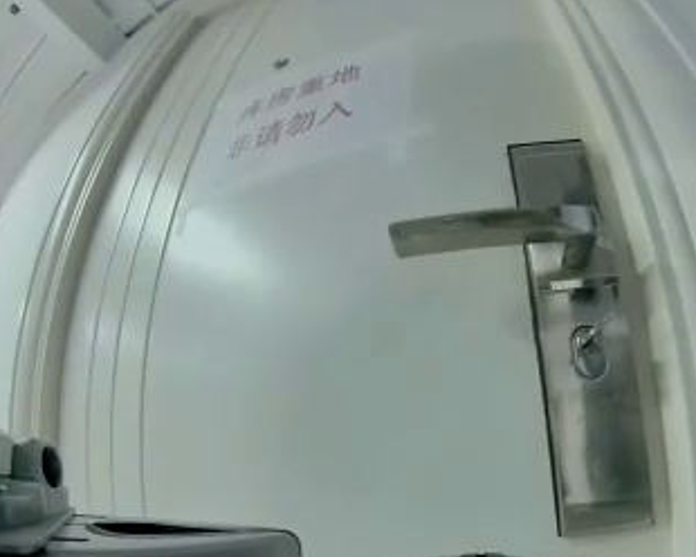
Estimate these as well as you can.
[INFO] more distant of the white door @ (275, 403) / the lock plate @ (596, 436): The white door
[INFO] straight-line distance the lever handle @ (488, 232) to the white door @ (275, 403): 22.6 cm
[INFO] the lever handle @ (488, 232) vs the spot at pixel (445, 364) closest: The lever handle @ (488, 232)
